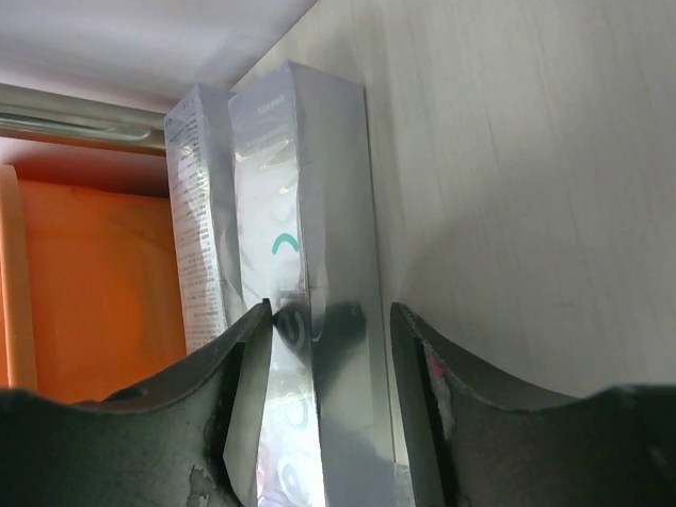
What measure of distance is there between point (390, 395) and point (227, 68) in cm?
18.2

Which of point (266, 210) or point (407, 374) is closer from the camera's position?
point (407, 374)

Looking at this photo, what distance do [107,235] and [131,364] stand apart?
8.5cm

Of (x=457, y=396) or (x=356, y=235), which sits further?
(x=356, y=235)

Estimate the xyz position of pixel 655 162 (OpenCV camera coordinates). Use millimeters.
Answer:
(76, -22, 99)

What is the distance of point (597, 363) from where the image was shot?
10.9cm

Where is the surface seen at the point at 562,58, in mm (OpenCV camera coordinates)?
(61, -53, 113)

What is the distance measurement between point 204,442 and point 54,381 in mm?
193

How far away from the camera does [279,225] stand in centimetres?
14.9

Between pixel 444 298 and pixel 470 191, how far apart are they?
37 mm

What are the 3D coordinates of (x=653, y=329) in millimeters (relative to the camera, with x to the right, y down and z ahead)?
(76, 18, 100)

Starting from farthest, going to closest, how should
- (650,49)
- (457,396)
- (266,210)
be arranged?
1. (266,210)
2. (650,49)
3. (457,396)

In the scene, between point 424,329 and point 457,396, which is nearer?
point 457,396

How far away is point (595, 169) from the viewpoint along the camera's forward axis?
10.8cm

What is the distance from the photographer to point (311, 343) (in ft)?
0.458

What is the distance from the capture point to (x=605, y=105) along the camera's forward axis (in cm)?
10.6

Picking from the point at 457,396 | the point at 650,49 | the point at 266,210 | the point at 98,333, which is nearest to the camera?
the point at 457,396

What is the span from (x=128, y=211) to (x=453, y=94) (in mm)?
237

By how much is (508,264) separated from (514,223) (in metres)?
0.013

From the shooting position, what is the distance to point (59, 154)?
253mm

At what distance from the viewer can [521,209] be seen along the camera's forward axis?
0.122 meters

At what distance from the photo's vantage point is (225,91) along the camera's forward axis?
19.3 cm

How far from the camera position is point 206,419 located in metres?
0.071
